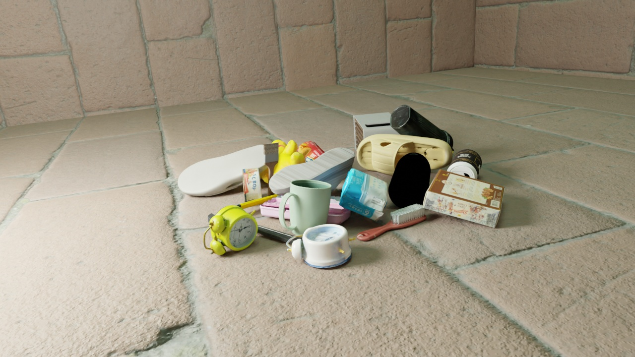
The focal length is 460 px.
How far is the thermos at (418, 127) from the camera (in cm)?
126.4
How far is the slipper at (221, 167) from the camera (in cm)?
122.0
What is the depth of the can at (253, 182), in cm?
111.6
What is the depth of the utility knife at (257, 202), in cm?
108.2
